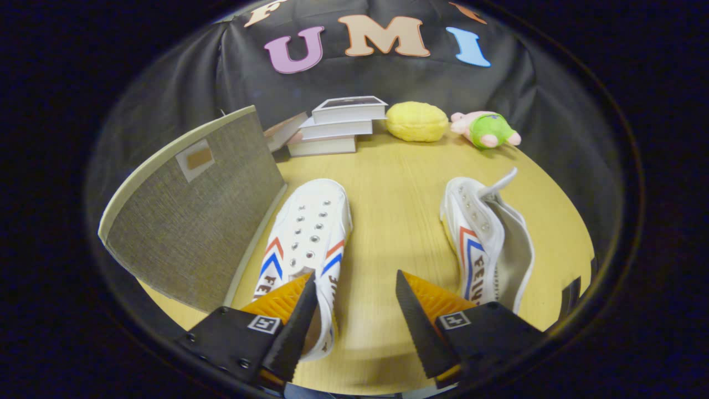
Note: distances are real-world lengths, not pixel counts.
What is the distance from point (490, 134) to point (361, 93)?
59.0cm

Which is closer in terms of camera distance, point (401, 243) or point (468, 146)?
point (401, 243)

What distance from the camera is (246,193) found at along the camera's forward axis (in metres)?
0.207

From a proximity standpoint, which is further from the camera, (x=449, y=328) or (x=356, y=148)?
(x=356, y=148)

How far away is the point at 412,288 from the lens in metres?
0.111

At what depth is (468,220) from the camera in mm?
151

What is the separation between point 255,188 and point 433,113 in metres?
0.422

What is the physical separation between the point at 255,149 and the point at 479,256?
11.76 inches

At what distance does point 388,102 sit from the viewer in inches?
26.69

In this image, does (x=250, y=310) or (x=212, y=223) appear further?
(x=212, y=223)

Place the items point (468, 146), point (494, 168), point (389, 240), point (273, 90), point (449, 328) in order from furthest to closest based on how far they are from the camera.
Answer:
1. point (273, 90)
2. point (468, 146)
3. point (494, 168)
4. point (389, 240)
5. point (449, 328)

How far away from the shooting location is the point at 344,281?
173 millimetres

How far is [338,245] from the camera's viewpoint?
0.496ft

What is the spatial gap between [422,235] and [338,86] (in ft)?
2.630

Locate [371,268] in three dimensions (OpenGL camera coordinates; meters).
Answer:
(0.014, -0.075, -0.183)

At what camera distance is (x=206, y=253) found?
0.134m

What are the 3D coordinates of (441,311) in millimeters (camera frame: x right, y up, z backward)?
(46, -68, -78)

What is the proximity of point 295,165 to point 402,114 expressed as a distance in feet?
0.926

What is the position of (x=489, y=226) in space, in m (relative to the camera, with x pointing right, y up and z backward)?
(0.107, -0.019, -0.121)

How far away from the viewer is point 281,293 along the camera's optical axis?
0.325 feet

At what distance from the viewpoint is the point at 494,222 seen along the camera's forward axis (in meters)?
0.117

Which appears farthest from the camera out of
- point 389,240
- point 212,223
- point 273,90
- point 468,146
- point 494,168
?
point 273,90

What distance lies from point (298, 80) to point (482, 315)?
38.44 inches
